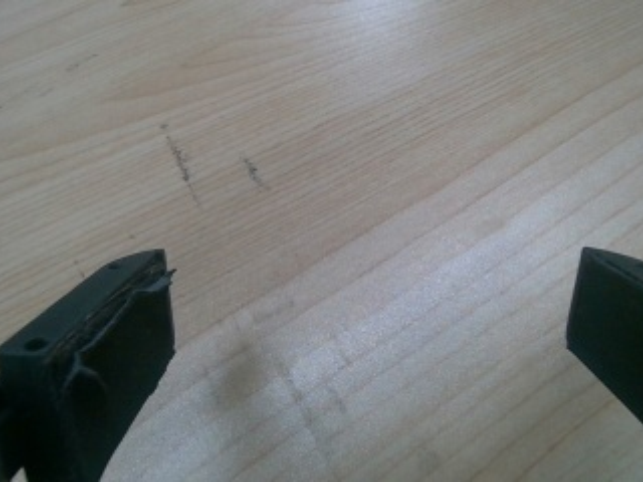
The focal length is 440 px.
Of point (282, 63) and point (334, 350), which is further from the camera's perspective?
point (282, 63)

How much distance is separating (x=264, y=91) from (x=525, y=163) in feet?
0.32

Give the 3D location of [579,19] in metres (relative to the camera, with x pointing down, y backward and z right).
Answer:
(-0.087, -0.169, 0.101)

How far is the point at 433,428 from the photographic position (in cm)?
10.9

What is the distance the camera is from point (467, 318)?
12.1 centimetres

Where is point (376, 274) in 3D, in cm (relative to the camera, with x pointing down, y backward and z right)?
(1.0, -12.9, 1.6)

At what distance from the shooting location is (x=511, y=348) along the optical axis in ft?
0.38

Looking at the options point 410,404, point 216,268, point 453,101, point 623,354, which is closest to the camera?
point 623,354

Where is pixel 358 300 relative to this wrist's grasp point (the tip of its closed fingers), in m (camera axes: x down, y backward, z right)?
(0.010, -0.013, 0.001)

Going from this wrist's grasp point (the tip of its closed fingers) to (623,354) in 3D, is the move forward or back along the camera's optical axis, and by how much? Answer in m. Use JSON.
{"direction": "back", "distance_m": 0.039}

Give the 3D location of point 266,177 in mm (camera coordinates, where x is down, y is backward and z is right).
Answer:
(-21, -148, -19)

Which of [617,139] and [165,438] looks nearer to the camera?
[165,438]

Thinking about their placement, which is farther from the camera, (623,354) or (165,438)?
(165,438)

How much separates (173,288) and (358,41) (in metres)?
0.12

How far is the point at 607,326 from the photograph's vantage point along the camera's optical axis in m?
0.08

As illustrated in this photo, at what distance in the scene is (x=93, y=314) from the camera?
67 millimetres

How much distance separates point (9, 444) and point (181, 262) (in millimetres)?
83

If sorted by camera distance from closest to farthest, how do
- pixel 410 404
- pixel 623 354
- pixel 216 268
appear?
pixel 623 354 < pixel 410 404 < pixel 216 268

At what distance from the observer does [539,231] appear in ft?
0.43

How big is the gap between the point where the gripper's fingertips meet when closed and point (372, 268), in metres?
0.02

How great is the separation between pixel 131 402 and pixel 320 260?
0.07 m

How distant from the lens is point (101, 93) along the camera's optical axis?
17.4 centimetres

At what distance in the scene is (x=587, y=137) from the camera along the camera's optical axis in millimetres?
144

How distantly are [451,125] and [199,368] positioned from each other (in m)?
0.11

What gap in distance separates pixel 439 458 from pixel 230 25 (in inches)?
7.05

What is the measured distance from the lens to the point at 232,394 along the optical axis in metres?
0.12

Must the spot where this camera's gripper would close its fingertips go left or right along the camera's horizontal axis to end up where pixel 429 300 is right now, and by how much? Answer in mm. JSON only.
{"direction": "right", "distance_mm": 21}
